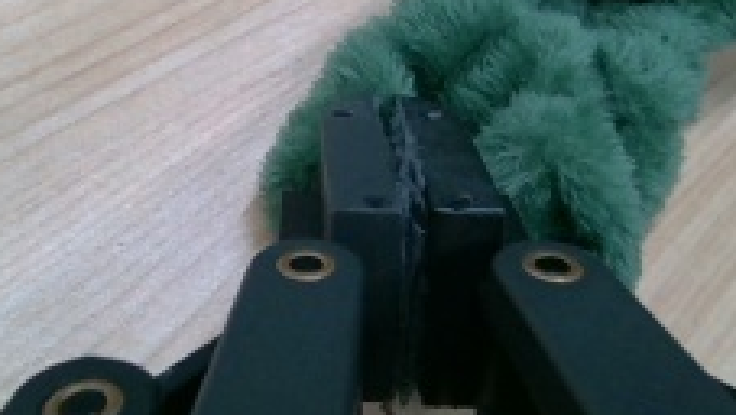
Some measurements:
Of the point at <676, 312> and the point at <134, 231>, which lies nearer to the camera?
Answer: point at <134, 231>
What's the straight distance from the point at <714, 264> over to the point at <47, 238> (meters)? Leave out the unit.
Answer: 0.12
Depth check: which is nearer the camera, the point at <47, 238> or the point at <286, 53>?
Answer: point at <47, 238>
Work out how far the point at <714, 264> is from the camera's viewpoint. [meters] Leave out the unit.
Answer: 0.13
